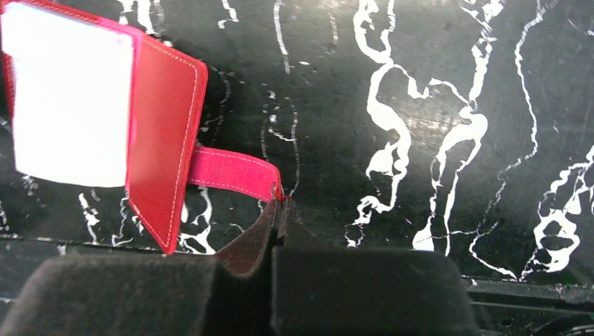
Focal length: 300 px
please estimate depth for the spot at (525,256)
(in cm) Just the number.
18.9
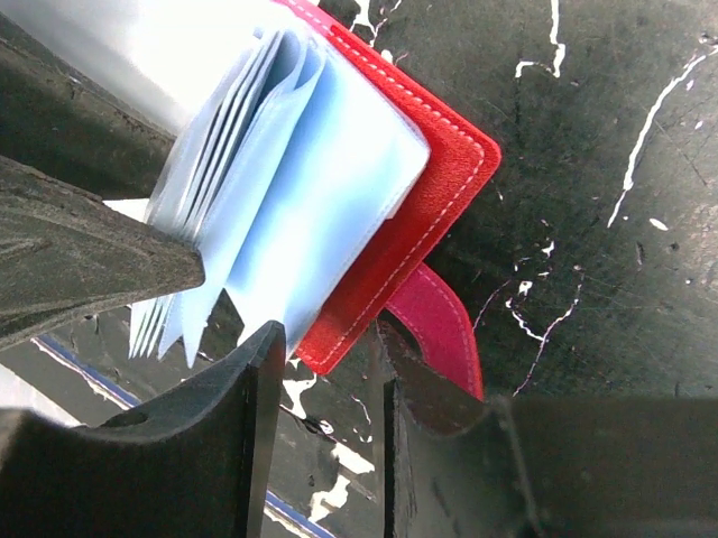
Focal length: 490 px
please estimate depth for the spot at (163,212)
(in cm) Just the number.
12.2
